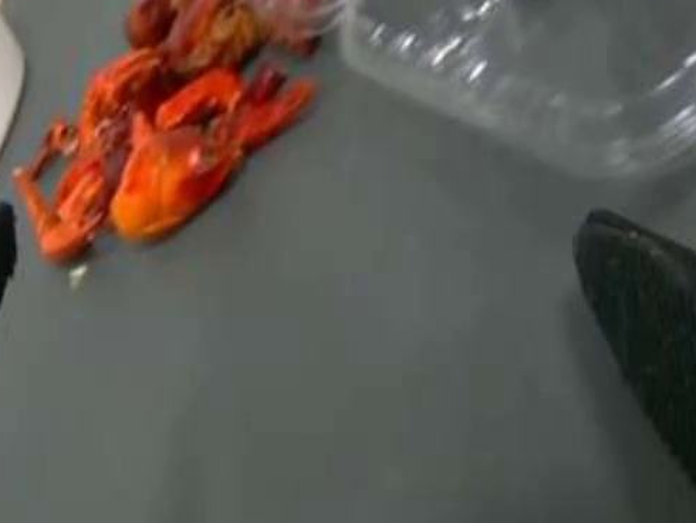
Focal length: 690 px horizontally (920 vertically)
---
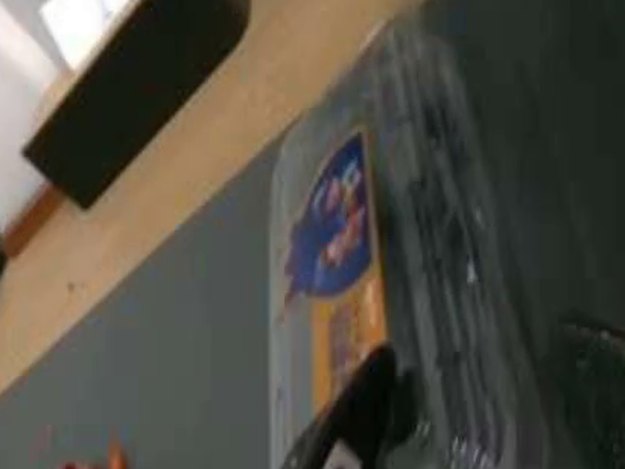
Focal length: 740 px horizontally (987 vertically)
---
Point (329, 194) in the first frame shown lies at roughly 20.3 centimeters from the camera.
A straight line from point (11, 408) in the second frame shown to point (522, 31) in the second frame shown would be 46.6 centimeters long.
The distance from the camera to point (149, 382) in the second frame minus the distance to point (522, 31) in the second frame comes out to 8.7 centimeters.
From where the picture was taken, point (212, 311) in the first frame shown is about 20.9 centimeters away.
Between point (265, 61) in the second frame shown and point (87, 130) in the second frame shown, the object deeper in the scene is point (87, 130) in the second frame shown.
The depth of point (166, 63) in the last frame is 63.0 centimeters.
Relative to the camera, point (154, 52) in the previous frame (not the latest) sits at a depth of 28.0 centimeters.
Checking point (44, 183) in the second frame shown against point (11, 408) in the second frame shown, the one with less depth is point (11, 408) in the second frame shown.
